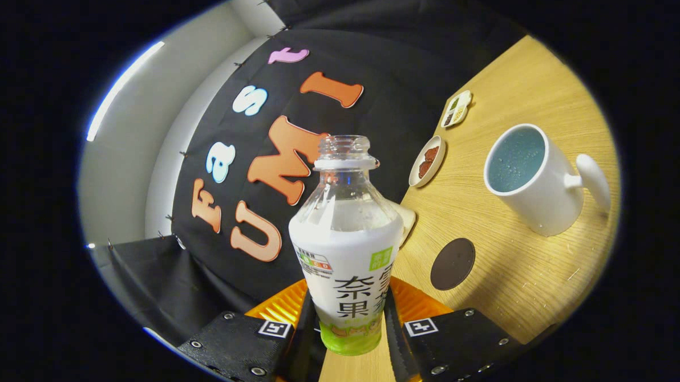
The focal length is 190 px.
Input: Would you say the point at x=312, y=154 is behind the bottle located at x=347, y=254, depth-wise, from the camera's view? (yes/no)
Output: yes
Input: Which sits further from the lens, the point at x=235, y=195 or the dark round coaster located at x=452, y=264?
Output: point at x=235, y=195
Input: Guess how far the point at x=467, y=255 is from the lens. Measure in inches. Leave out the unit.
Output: 8
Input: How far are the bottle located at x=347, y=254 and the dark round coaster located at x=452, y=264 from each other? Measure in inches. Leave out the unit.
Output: 10
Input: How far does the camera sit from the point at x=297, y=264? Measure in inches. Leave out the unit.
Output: 31
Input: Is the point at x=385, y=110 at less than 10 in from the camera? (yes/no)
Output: no
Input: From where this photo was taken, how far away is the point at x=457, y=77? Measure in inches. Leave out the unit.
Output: 25
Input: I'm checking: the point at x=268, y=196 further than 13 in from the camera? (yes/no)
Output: yes
